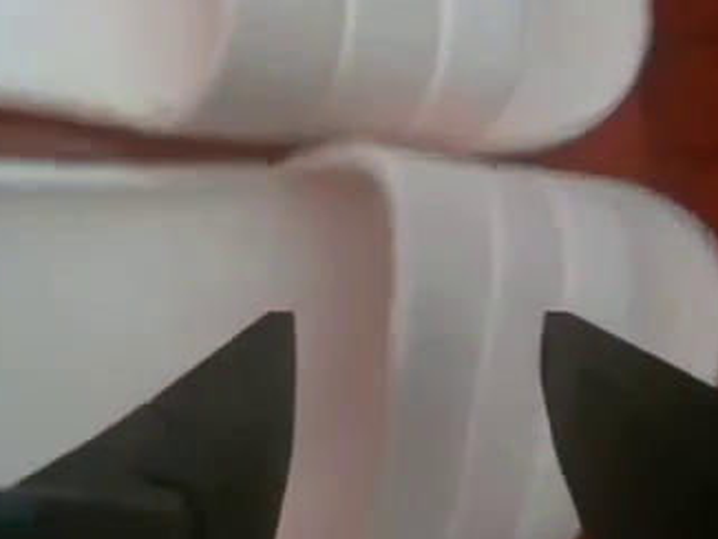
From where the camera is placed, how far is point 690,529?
7.3cm

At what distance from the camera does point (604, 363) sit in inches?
3.50

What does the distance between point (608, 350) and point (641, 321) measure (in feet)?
0.30

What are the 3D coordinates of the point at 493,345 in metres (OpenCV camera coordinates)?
(0.028, 0.016, 0.151)

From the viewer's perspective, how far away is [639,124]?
0.743 ft

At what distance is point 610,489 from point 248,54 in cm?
9.9

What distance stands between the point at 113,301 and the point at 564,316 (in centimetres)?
12.0

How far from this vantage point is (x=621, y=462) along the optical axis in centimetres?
8.5

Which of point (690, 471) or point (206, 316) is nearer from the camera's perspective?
point (690, 471)

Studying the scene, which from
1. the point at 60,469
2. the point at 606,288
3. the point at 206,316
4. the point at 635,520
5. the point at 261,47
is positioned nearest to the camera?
the point at 60,469

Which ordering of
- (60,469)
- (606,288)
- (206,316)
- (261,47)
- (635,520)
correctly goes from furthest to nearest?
(206,316), (606,288), (261,47), (635,520), (60,469)

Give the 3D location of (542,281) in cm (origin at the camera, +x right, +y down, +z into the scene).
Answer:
(3.9, 0.2, 15.6)

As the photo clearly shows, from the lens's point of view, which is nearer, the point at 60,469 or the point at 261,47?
the point at 60,469

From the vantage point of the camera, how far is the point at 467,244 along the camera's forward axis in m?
0.15

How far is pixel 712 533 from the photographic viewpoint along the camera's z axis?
0.07 meters

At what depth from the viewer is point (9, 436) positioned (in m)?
0.17

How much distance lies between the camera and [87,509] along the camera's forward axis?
0.156 ft

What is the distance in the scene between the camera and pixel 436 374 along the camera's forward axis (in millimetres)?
146

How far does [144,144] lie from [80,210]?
0.02 metres

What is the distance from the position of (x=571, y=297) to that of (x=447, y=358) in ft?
0.11

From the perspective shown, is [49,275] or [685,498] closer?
[685,498]

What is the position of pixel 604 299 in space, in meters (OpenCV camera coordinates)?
(0.056, 0.007, 0.167)

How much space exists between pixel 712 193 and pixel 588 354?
0.490 ft
